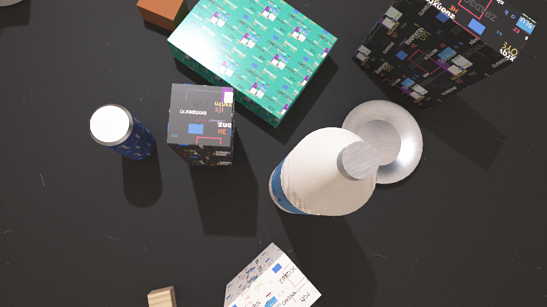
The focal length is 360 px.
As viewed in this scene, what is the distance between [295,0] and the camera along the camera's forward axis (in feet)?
2.092

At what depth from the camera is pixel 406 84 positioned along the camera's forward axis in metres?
0.597

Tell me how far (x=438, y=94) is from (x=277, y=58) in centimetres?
25.8

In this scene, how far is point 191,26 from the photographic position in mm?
548

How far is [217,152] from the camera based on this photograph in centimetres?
44.1

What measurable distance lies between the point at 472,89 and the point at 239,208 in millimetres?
461

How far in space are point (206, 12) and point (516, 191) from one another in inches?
23.43

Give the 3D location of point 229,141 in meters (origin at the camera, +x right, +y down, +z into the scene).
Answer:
(-0.048, -0.014, 0.401)

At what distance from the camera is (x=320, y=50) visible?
22.16 inches

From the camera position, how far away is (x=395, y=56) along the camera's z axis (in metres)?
0.551

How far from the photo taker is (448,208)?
0.607 meters

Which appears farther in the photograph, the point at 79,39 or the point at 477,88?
the point at 477,88

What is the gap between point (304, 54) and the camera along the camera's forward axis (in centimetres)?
55.9

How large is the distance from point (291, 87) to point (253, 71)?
2.44 inches

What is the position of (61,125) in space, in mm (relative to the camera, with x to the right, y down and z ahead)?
(-330, -44, 564)

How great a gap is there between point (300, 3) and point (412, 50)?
22.7cm

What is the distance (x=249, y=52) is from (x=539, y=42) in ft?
1.795

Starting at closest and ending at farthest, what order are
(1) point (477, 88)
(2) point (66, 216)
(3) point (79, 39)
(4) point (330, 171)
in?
1. (4) point (330, 171)
2. (2) point (66, 216)
3. (3) point (79, 39)
4. (1) point (477, 88)

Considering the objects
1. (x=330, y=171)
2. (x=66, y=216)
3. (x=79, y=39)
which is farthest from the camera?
(x=79, y=39)

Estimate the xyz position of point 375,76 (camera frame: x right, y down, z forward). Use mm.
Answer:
(177, -134, 630)

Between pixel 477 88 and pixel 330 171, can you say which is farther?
pixel 477 88

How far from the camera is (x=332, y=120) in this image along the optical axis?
2.002 ft
